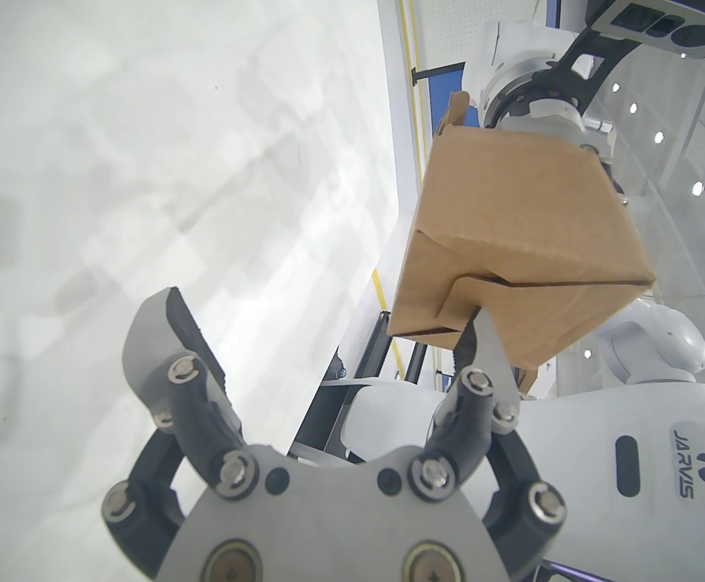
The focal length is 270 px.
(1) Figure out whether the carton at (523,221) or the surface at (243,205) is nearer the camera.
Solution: Looks like the carton at (523,221).
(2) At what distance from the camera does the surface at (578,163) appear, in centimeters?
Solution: Roughly 11.4 cm.
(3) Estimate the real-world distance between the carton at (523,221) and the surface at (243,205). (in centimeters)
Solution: Straight line: 22.1 cm.
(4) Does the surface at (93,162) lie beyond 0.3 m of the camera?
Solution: no
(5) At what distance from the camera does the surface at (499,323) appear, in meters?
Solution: Roughly 0.121 m from the viewpoint.
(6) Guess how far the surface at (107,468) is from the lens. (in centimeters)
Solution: 16.3 cm, roughly.
